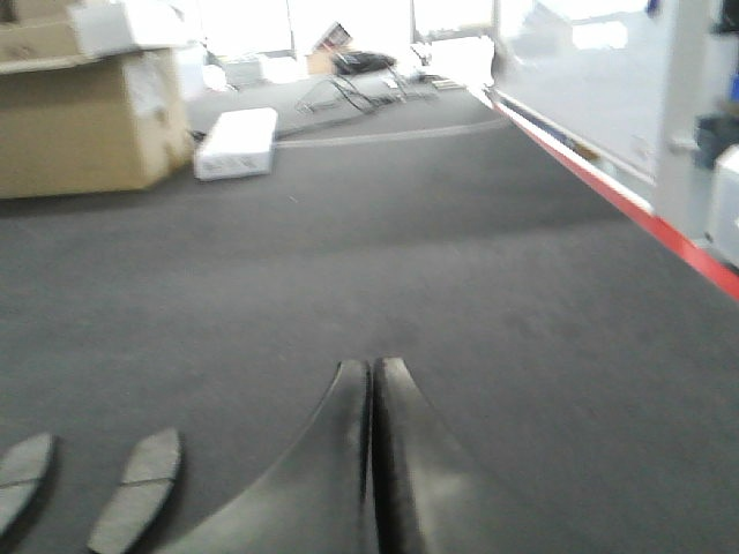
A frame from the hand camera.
Q: Camera distance of the point at (x=411, y=209) (cm)? Use a full sentence.
A: In camera coordinates, the point at (x=411, y=209) has a depth of 84.4 cm.
Q: Please report the distance between the lens and the point at (x=555, y=184). In cm, please. Use a full sentence.
A: From the viewpoint of this photo, the point at (x=555, y=184) is 89.4 cm away.
Q: Judging from the image, how far is the point at (x=415, y=218) from the point at (x=34, y=306) (cm)? Use a full sentence.
A: Taking depth into account, the point at (x=415, y=218) and the point at (x=34, y=306) are 47.8 cm apart.
Q: Measure how far the point at (x=186, y=383) and the point at (x=411, y=209) are from each other. In cm, please. Use a full sentence.
A: The estimated distance from the point at (x=411, y=209) to the point at (x=186, y=383) is 46.1 cm.
Q: which one closer to camera, the point at (x=186, y=383) or the point at (x=34, y=306)? Use a full sentence.
A: Measured from the camera, the closer of the point at (x=186, y=383) and the point at (x=34, y=306) is the point at (x=186, y=383).
Q: The point at (x=553, y=165) is it farther from camera than the point at (x=415, y=218)?
A: Yep.
Q: Estimate the camera's range to the point at (x=540, y=150). In cm, please. Use a full sentence.
A: The distance from the camera to the point at (x=540, y=150) is 111.3 cm.
